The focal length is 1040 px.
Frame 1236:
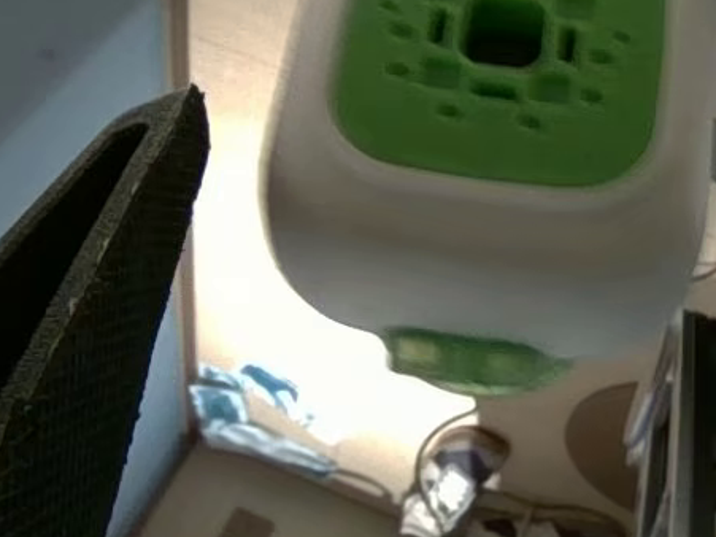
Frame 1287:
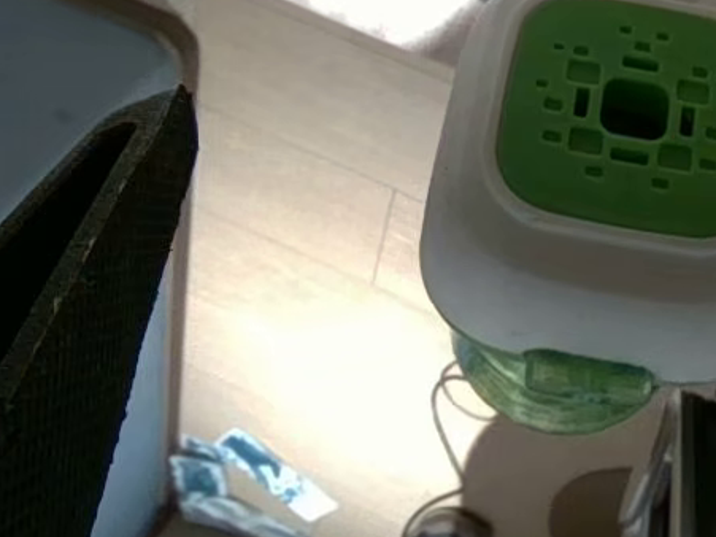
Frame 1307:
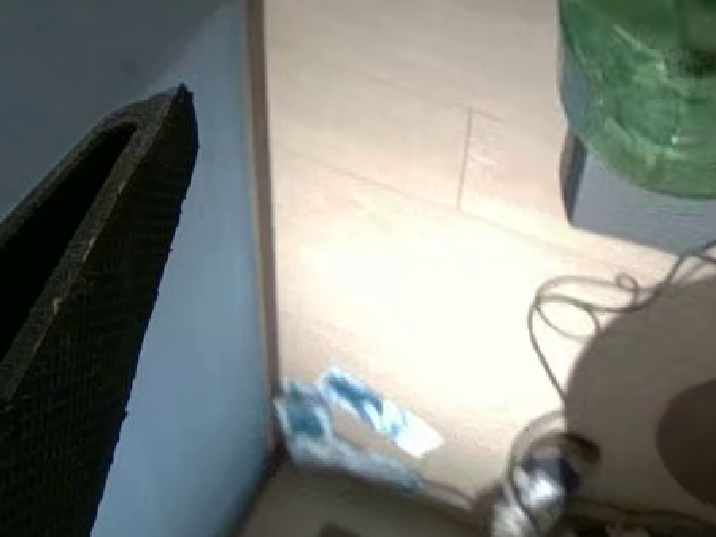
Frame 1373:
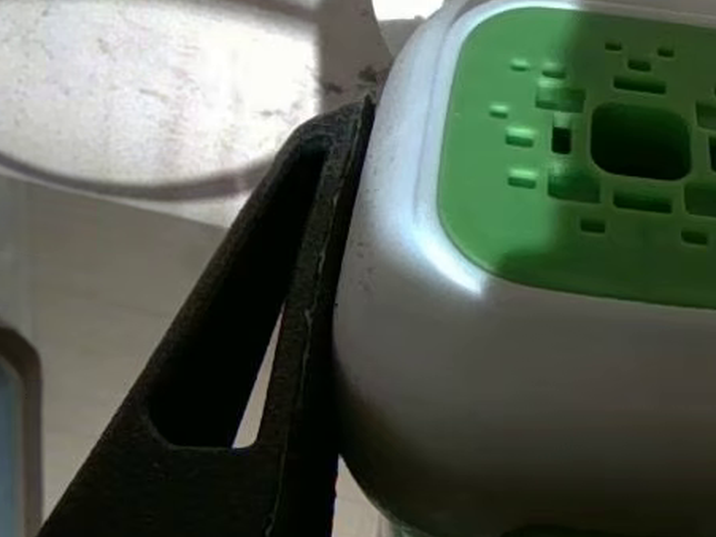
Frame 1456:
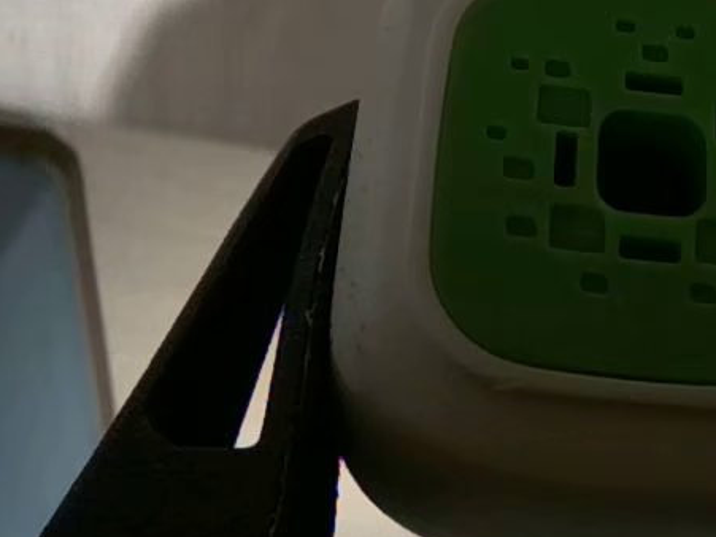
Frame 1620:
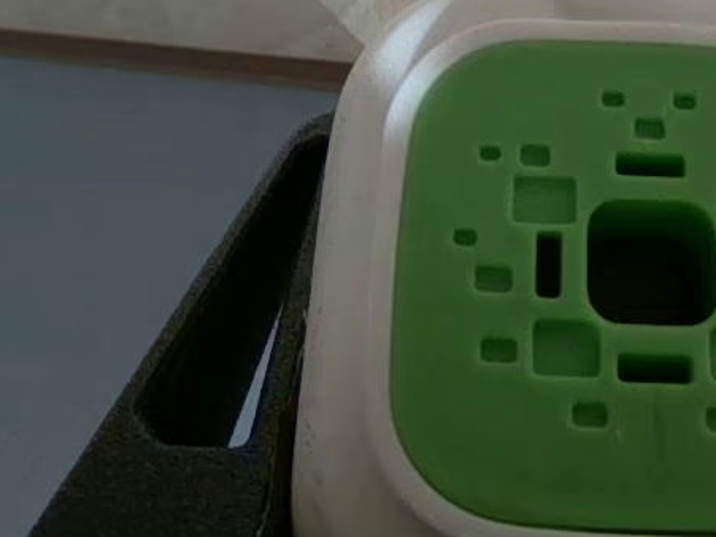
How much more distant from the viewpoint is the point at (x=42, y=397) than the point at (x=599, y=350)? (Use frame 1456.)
51 in
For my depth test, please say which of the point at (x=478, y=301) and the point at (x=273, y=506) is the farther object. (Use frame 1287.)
the point at (x=273, y=506)
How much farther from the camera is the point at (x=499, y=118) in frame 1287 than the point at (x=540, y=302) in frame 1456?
2 in
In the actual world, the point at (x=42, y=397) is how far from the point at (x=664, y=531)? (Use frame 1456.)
54 in
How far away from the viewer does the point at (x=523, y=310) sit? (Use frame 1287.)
5 in
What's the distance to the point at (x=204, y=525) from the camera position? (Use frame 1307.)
77 in
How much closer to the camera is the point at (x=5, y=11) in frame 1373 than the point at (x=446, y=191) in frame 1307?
50 in
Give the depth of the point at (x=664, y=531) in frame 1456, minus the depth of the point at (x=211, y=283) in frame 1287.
-64 in
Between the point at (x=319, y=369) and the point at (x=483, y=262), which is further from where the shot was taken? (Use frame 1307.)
the point at (x=319, y=369)
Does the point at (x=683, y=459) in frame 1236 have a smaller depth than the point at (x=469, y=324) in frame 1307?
yes
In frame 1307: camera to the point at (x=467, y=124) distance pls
54 in
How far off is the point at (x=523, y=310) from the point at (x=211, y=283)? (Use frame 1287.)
63 in
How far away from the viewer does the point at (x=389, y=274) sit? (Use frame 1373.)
3 in
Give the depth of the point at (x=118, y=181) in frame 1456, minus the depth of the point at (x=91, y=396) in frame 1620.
11 in
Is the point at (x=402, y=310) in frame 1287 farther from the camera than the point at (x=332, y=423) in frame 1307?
no
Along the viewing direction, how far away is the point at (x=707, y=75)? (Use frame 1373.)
3 in
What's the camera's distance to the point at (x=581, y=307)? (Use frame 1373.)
3 in
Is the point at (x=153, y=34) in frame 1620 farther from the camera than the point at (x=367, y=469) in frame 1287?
no
